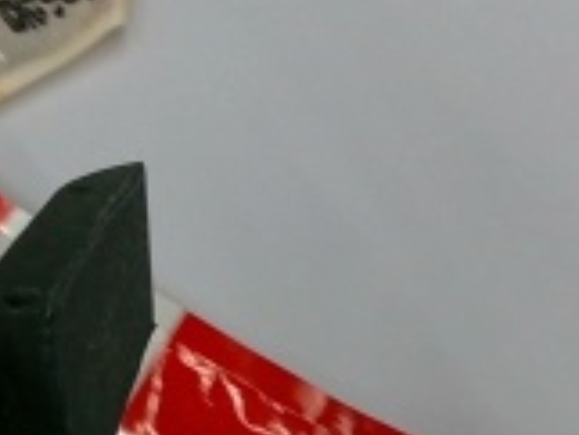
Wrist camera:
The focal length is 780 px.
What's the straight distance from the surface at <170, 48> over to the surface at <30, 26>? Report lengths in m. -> Looks like 0.048 m.
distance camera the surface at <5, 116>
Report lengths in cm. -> I'd say 24.8 cm.
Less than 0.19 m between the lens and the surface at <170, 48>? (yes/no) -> no
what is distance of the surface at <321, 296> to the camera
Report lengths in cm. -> Roughly 24.9 cm from the viewpoint.
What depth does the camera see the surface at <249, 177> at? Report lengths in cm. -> About 26.1 cm.
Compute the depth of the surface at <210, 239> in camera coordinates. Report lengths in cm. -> It's 24.8 cm away.
